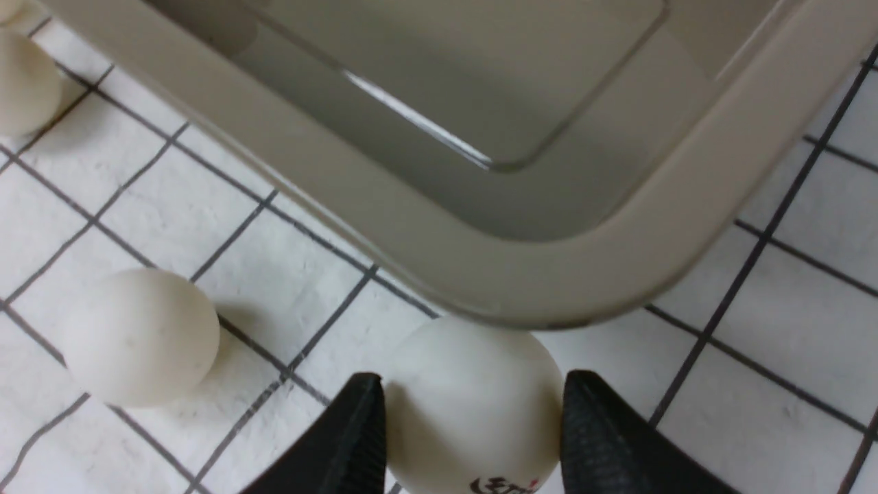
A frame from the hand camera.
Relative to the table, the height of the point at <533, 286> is 9.0 cm.
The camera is 18.3 cm above the table.
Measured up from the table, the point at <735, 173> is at 9.1 cm.
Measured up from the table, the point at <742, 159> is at 9.1 cm.
